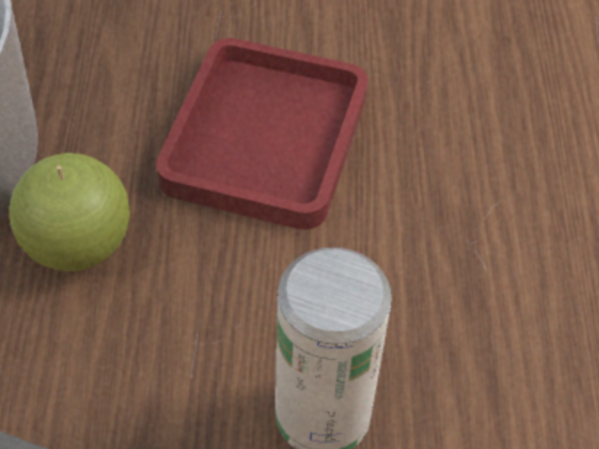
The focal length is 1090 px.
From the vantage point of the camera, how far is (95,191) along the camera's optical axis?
62.9 centimetres

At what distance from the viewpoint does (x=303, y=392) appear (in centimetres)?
54.2

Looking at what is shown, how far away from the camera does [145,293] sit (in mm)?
661

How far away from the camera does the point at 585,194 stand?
0.715m

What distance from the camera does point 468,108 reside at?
0.756 metres

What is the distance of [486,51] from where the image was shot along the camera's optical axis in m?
0.789

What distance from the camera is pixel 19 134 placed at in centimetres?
67.7

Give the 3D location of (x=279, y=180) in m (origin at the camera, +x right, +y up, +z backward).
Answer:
(-0.013, 0.029, -0.712)

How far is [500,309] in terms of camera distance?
0.662 meters

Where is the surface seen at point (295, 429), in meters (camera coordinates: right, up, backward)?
(-0.002, -0.109, -0.581)

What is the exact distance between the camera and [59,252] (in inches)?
24.74

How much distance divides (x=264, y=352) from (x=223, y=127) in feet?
0.570

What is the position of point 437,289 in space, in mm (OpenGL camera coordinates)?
(84, -40, -669)
